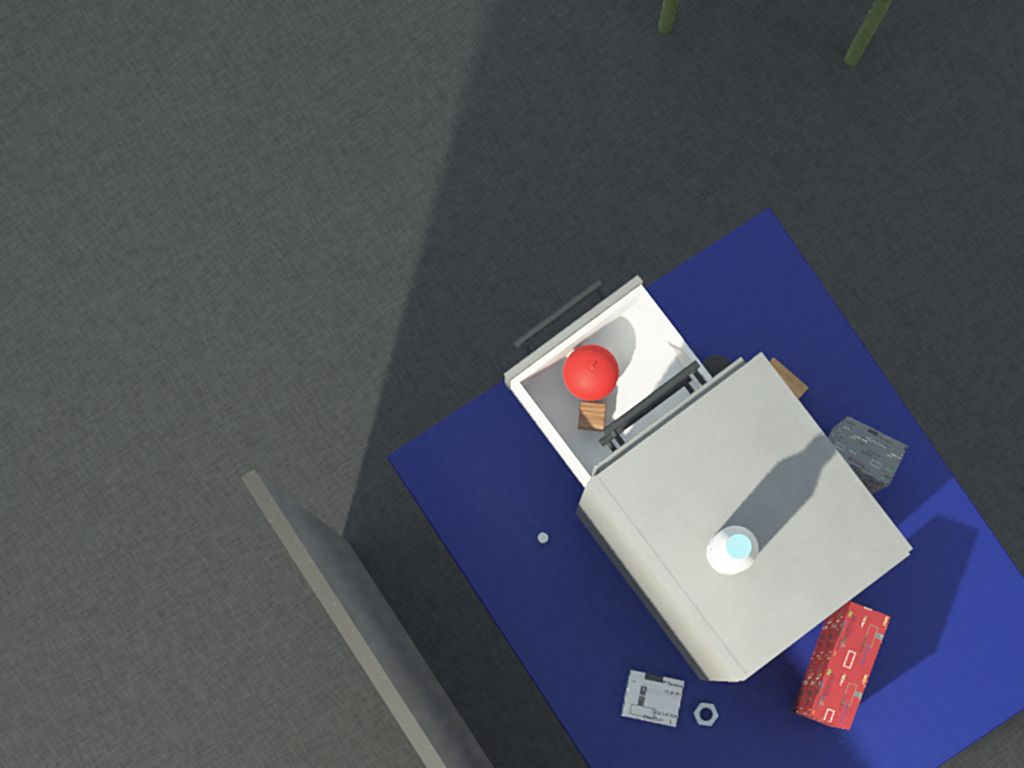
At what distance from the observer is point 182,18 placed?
4.317 meters

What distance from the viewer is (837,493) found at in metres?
2.713

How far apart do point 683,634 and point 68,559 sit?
1.646 meters

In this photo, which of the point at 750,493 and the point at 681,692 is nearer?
the point at 750,493

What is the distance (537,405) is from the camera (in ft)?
10.256

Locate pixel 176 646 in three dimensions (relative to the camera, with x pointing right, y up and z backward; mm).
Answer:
(-650, -509, -4149)

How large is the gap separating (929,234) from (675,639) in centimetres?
143.2

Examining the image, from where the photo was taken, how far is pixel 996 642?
322.7 cm

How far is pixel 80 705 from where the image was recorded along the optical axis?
4.134 m

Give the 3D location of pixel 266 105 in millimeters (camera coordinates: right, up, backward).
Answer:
(-492, 558, -4292)

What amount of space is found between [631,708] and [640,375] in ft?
1.636

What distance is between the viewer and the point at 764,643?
2.688 meters

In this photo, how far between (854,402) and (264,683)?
4.700ft

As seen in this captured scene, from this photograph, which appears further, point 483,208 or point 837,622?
point 483,208

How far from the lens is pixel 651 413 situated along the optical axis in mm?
3124

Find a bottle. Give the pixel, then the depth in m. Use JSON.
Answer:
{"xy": [732, 550], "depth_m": 2.582}

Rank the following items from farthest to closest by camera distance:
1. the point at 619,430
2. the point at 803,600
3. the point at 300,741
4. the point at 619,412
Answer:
the point at 300,741 > the point at 619,412 > the point at 619,430 > the point at 803,600

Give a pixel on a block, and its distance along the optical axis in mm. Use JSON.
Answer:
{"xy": [591, 416], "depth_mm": 3086}

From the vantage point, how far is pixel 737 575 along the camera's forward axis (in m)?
2.700
